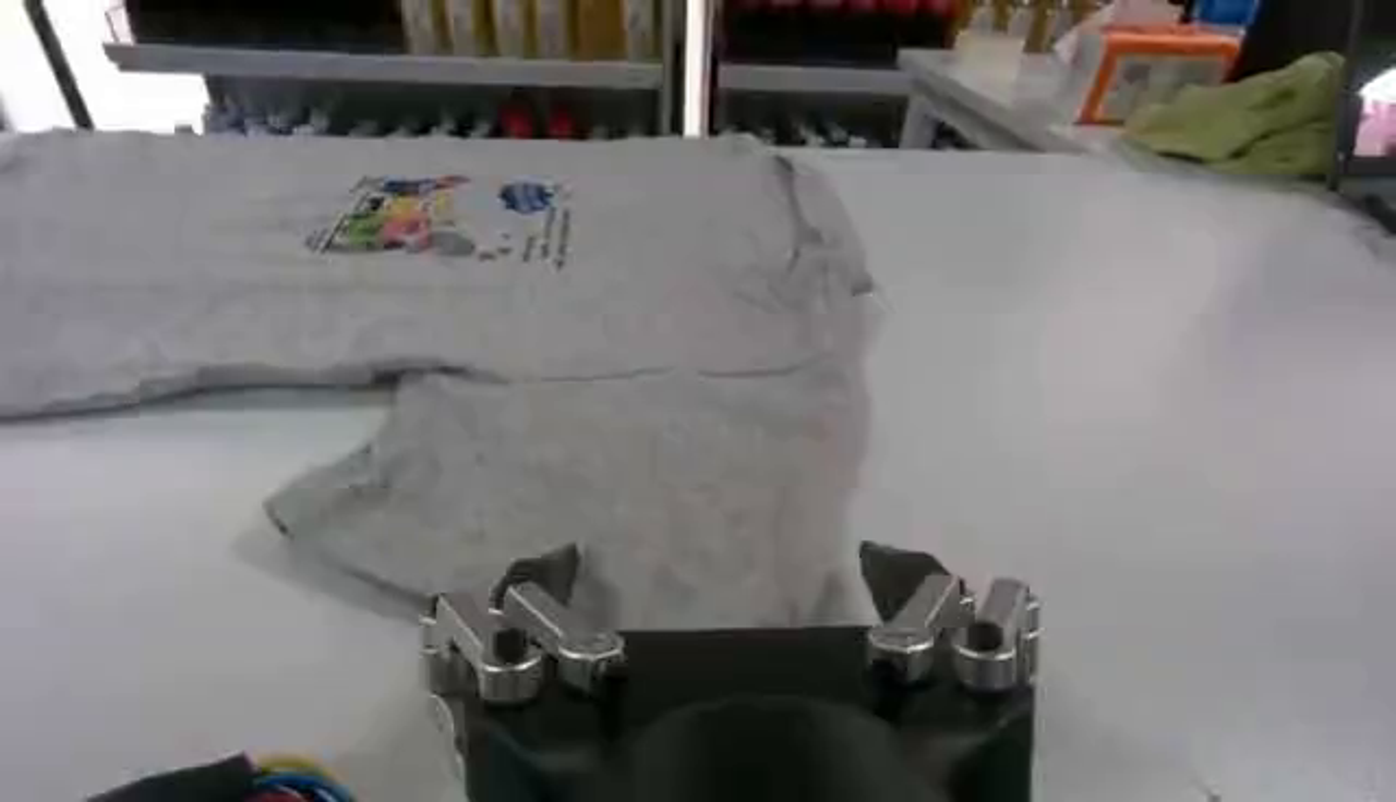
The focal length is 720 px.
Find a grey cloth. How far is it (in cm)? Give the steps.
Location: (681, 471)
Endpoints: (269, 513), (846, 490)
Span in the image = √((846 − 269)² + (513 − 490)²) = 577 px
Actual span ≈ 19.6 cm
Depth = focal length × actual span / span in the image = 720 × 19.6 / 577 = 24.5 cm
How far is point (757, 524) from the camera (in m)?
0.25
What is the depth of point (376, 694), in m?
0.19
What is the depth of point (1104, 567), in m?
0.24
